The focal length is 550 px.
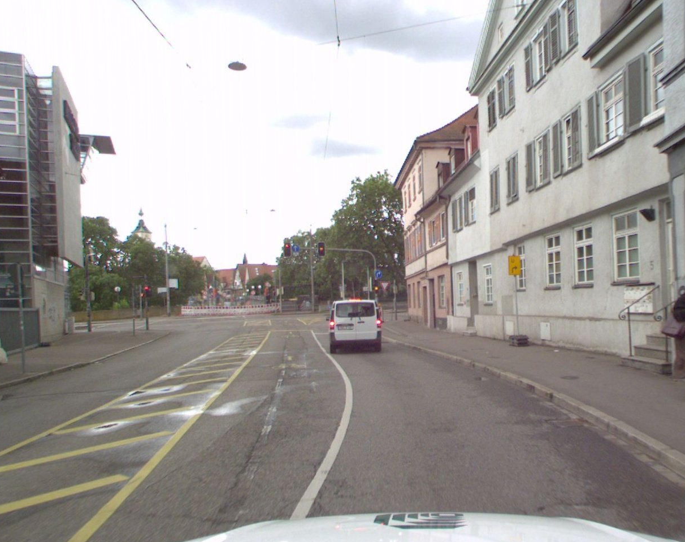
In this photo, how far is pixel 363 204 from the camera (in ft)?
217

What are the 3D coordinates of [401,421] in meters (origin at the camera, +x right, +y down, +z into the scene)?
(0.83, 2.00, 7.24)

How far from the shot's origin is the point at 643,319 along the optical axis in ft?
36.7

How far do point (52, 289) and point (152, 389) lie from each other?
28.1 meters

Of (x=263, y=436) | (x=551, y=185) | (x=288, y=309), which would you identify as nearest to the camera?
(x=263, y=436)

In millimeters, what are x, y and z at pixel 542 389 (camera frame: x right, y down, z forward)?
(3393, 1962, 8751)

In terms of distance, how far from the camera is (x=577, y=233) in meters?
14.6

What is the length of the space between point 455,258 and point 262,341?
411 inches

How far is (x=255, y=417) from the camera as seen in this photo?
8.21m

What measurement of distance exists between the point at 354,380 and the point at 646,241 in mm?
7009

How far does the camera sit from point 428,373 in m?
12.5

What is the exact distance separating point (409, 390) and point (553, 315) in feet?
26.2

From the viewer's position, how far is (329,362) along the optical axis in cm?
1588

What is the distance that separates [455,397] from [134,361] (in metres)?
14.9

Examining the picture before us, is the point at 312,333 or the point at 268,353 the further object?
the point at 312,333

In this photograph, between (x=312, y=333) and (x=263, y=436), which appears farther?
(x=312, y=333)

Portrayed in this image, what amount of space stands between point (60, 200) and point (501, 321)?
26455mm

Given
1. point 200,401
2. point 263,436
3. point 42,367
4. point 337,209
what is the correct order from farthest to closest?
1. point 337,209
2. point 42,367
3. point 200,401
4. point 263,436

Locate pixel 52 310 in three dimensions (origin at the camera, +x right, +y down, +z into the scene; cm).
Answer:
(-1737, 248, 3609)

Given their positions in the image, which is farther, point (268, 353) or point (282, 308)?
point (282, 308)

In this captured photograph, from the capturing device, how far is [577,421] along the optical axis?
678 centimetres

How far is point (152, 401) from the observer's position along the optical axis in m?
9.96

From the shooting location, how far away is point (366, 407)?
8.39m
